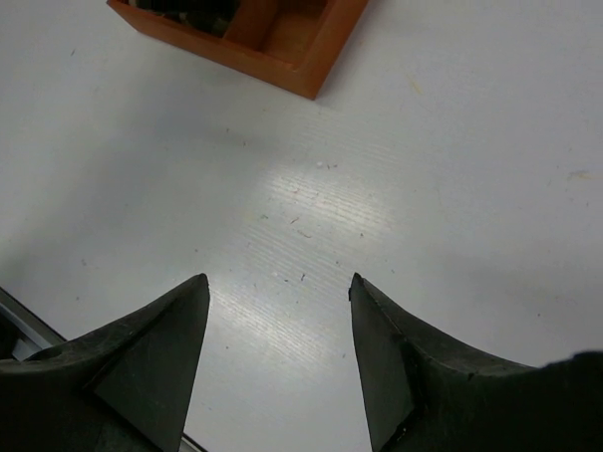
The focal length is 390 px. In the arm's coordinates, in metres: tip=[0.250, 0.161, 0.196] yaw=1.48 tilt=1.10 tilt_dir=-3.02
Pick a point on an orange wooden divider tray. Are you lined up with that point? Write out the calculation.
Orange wooden divider tray: pixel (282, 42)
Going straight down, the gripper lands at: (373, 299)
Offset right in the picture ≈ -0.081 m
Offset up in the picture ≈ 0.254 m
Picture right, in the arm's axes = (cos(yaw), sin(yaw)) = (cos(1.48), sin(1.48)) = (0.091, 0.996)
Picture up, in the arm's axes = (-sin(yaw), cos(yaw)) = (-0.996, 0.091)
Move = offset right × picture right + offset up × picture up = -0.081 × (0.091, 0.996) + 0.254 × (-0.996, 0.091) = (-0.260, -0.058) m
Goal = tip + move = (0.250, 0.161) + (-0.260, -0.058) = (-0.010, 0.103) m
Distance to move = √((-0.260)² + (-0.058)²) = 0.266 m
Lined up (within 0.02 m)? 0.266 ≥ 0.02, so no
